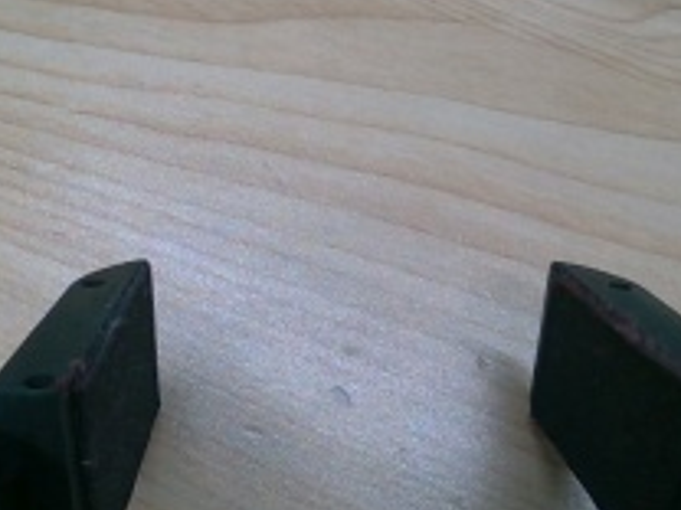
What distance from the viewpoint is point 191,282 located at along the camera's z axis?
0.392 ft

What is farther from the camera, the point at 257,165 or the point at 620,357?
the point at 257,165

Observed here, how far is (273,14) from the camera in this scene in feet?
0.50

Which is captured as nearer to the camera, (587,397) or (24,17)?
(587,397)

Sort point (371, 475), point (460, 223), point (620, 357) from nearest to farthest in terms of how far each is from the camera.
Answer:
1. point (620, 357)
2. point (371, 475)
3. point (460, 223)

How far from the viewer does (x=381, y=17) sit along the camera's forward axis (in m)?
0.15

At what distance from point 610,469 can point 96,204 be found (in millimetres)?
94

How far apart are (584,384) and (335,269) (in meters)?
0.05

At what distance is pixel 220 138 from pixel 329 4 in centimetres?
4.3

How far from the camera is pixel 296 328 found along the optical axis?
0.12 m

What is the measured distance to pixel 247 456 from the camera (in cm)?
10.5

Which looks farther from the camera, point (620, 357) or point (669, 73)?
point (669, 73)

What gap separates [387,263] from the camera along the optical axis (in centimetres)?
12.4

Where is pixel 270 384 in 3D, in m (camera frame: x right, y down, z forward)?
(-0.011, 0.020, 0.111)

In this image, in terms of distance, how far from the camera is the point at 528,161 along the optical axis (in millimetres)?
137

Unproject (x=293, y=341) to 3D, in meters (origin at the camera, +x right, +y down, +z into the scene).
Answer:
(-0.008, 0.014, 0.115)

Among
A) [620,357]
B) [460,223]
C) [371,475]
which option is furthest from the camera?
[460,223]

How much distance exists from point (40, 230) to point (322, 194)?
2.00 inches

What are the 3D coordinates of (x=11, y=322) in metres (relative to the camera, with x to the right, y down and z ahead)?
(-0.055, 0.011, 0.114)

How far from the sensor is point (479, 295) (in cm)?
12.2

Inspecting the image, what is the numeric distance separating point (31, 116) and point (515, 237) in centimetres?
9.5

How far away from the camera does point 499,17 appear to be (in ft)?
0.51
